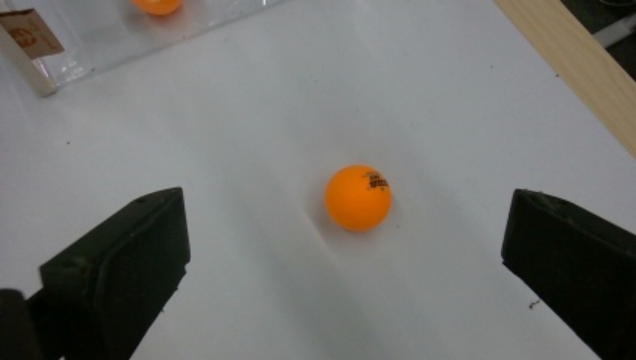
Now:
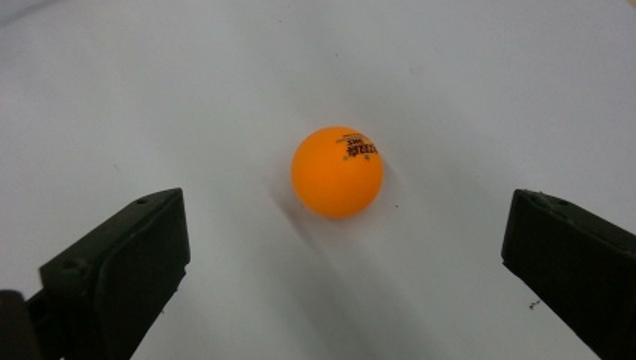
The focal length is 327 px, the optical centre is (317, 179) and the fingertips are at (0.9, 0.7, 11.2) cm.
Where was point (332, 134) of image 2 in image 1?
[358, 170]
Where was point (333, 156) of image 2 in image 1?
[360, 186]
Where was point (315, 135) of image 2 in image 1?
[345, 170]
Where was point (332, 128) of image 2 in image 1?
[357, 166]
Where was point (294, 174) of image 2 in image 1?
[328, 197]
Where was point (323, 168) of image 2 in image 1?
[351, 194]
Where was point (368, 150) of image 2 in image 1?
[383, 184]
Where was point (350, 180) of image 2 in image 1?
[369, 204]
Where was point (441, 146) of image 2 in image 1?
[433, 184]
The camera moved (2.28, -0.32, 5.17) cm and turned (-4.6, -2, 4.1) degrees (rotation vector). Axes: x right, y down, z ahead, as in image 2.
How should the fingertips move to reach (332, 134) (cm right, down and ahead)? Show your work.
In image 1: (358, 170)
Lens distortion: small
Without the rotation = (358, 170) rotated by (4.6, 2, -4.1) degrees = (368, 140)
Disparity in x = 368 - 332 = 36 px
Pixels from centre = 368 - 317 = 51 px
Depth = (focal length * move right - pixels from centre * move ahead) / disparity = (327 * 2.28 - 51 * 5.17) / 36 = (745.56 - 263.67) / 36 = 481.89 / 36 = 13.4 cm
Right of the camera = (x - centre x) * depth / focal length = (332 - 317) * 13.4 / 327 = 0.6 cm
Down from the camera = (y - centre y) * depth / focal length = (134 - 179) * 13.4 / 327 = -1.8 cm
Offset = (right, down, depth) - fingertips = (0.6, -1.8, 13.4) - (0.9, 0.7, 11.2) = (-0.3, -2.5, 2.2) cm
Between the fingers? no
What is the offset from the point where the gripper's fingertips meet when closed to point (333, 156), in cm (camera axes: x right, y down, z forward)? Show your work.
In image 1: (360, 186)
Lens distortion: small
Without the rotation = (360, 186) rotated by (4.6, 2, -4.1) degrees = (371, 156)
Disparity in x = 371 - 333 = 38 px
Pixels from centre = 371 - 317 = 54 px
Depth = (focal length * move right - pixels from centre * move ahead) / disparity = (327 * 2.28 - 54 * 5.17) / 38 = (745.56 - 279.18) / 38 = 466.38 / 38 = 12.3 cm
Right of the camera = (x - centre x) * depth / focal length = (333 - 317) * 12.3 / 327 = 0.6 cm
Down from the camera = (y - centre y) * depth / focal length = (156 - 179) * 12.3 / 327 = -0.9 cm
Offset = (right, down, depth) - fingertips = (0.6, -0.9, 12.3) - (0.9, 0.7, 11.2) = (-0.3, -1.6, 1.1) cm
Between the fingers? maybe
